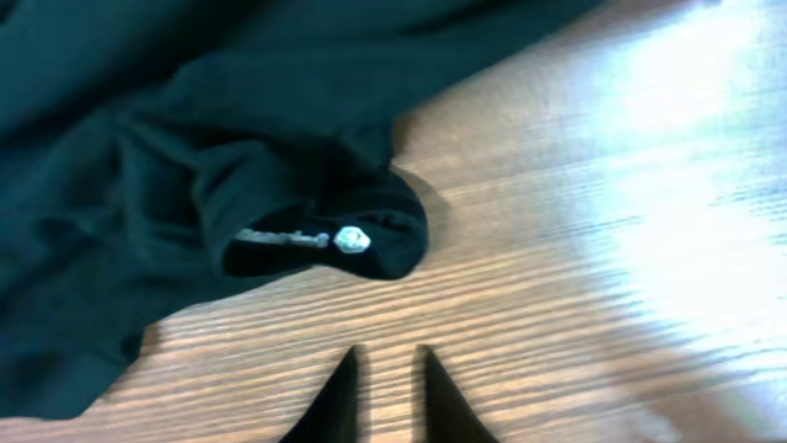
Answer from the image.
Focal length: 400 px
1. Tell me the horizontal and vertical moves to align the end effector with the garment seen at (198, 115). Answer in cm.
10.8 centimeters to the left and 2.9 centimeters up
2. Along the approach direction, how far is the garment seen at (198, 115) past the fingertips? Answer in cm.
Around 15.2 centimeters
